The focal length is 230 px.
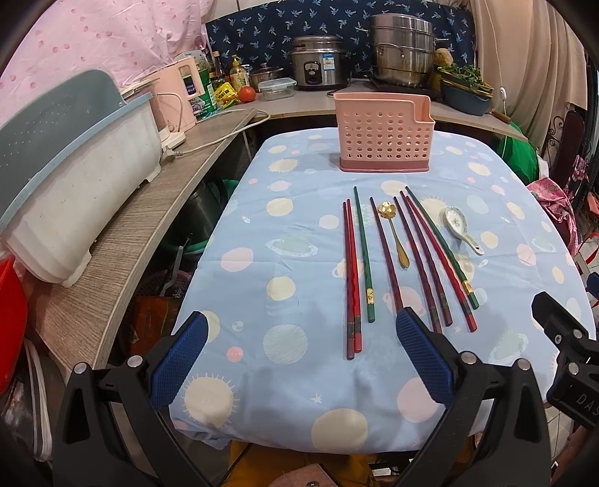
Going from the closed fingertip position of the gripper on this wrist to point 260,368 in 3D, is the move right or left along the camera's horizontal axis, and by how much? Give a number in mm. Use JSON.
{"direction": "left", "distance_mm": 41}

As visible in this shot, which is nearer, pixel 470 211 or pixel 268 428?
pixel 268 428

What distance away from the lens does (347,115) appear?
346 mm

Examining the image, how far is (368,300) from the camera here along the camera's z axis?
24.4 centimetres

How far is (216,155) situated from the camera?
444mm

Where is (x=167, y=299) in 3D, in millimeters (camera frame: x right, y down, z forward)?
(-285, 121, 424)

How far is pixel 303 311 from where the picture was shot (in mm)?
252

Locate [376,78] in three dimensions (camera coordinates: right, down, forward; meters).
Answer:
(0.323, -0.702, 0.758)

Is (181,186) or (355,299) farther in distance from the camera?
(181,186)

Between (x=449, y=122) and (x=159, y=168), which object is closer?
(x=159, y=168)

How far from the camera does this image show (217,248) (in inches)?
13.28

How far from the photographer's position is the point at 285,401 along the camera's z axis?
0.186 meters

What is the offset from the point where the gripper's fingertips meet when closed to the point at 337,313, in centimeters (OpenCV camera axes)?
(4.2, 4.3, 11.3)

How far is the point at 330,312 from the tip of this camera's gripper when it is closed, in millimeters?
128

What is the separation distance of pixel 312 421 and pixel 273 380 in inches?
2.31

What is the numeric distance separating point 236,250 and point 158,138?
0.311m

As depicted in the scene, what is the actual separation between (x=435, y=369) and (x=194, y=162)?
19.25 inches

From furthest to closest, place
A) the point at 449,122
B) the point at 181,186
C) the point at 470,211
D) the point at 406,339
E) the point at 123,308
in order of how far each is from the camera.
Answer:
1. the point at 449,122
2. the point at 181,186
3. the point at 470,211
4. the point at 123,308
5. the point at 406,339

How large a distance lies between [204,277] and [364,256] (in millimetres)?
218

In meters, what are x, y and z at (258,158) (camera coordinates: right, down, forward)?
(-0.102, -0.204, 0.525)

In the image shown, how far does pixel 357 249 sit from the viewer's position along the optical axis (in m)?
0.300

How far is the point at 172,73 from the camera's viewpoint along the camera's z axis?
18.63 inches

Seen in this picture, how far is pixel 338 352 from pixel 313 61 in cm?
98.3

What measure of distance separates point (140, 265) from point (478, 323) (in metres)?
0.429

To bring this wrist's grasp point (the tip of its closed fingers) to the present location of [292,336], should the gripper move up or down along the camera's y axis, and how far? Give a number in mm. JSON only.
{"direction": "down", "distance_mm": 65}

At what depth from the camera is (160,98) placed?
0.482 m

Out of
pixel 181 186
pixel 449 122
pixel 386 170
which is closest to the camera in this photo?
pixel 181 186
